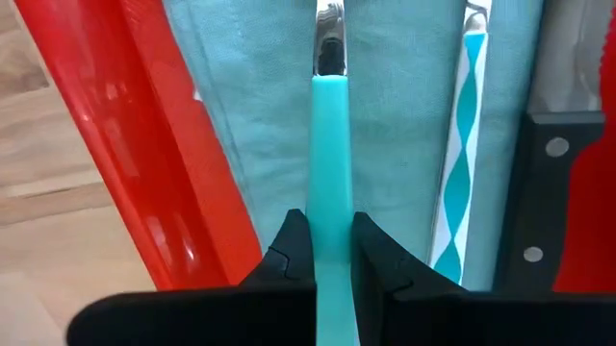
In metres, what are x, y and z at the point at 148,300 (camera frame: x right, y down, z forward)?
(-0.018, 0.014, 0.034)

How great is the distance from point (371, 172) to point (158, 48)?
0.092m

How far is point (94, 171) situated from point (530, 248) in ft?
0.626

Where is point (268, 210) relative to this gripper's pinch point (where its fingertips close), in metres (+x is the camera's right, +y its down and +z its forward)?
(-0.028, -0.005, 0.025)

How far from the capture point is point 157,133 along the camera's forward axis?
12.9 cm

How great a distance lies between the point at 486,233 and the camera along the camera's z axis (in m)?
0.123

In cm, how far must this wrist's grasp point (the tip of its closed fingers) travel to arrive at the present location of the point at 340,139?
3.4

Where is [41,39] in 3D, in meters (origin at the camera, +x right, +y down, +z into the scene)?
(-0.098, -0.050, 0.112)

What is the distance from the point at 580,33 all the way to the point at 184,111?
5.36 inches

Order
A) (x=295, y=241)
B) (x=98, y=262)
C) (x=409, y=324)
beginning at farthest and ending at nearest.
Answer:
(x=98, y=262)
(x=295, y=241)
(x=409, y=324)

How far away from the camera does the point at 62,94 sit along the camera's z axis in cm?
12.4

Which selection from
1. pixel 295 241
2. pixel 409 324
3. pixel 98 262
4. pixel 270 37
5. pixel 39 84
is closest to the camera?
pixel 409 324

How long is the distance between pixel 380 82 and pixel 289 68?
3.2cm

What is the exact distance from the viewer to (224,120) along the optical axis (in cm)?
11.9

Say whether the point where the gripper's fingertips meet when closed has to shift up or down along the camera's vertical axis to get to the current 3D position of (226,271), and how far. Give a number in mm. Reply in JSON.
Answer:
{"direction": "down", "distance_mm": 29}

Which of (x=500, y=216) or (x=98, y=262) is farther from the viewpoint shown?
(x=98, y=262)

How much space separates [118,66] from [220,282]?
10.6 cm

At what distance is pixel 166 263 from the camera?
146mm

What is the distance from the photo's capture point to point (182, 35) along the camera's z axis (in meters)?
0.108

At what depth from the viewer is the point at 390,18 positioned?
0.330 feet

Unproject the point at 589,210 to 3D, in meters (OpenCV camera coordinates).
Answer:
(0.100, 0.012, 0.111)

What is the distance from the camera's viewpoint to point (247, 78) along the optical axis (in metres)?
0.112

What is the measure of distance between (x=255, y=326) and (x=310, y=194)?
6.3 cm

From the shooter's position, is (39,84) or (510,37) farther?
(39,84)

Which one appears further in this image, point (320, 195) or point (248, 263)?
point (248, 263)

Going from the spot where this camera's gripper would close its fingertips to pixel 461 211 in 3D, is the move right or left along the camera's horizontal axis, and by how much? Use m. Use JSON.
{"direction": "right", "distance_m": 0.045}

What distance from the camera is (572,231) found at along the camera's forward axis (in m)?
0.115
